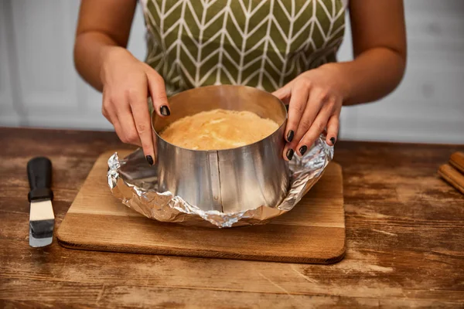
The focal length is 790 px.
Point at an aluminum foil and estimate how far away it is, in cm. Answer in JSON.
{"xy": [183, 212], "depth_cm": 90.7}
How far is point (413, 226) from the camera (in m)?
0.96
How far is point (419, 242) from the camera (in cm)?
93.4
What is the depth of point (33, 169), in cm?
106.4
